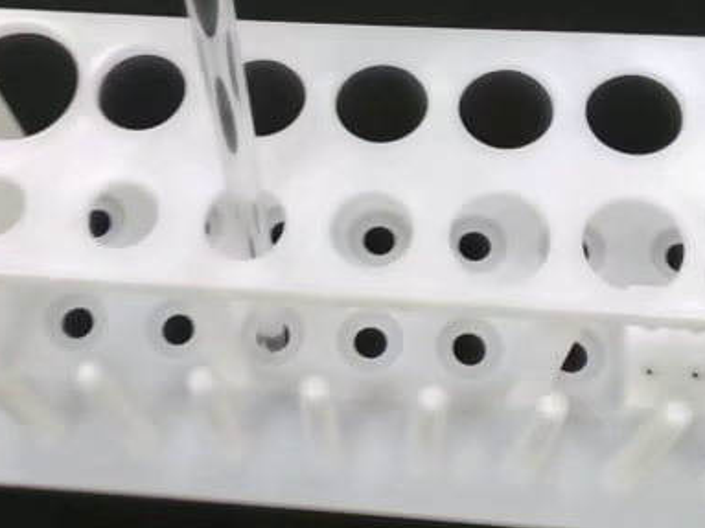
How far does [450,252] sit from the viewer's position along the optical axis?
24.6 cm

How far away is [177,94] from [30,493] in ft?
0.442

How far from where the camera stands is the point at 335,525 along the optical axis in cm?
31.1

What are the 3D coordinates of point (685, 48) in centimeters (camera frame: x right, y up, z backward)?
(7.5, 4.9, -26.3)

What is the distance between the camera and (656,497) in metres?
0.306

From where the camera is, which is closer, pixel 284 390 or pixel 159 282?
pixel 159 282

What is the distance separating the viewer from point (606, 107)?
0.356 metres

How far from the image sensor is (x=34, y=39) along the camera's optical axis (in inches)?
10.85

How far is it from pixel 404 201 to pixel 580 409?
98 millimetres

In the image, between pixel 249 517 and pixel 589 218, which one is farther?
pixel 249 517

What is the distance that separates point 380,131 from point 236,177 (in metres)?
0.116

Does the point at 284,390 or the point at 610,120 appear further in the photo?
the point at 610,120

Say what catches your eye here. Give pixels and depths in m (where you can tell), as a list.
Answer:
- clear glass rod (210, 19)
- white test tube rack (304, 319): 0.327 m

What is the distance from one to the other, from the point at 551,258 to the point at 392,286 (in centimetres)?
3.4

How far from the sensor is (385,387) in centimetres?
31.9

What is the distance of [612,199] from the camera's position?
250 millimetres

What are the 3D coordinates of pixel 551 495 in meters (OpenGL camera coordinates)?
(0.053, -0.063, -0.307)

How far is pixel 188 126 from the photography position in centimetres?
26.0
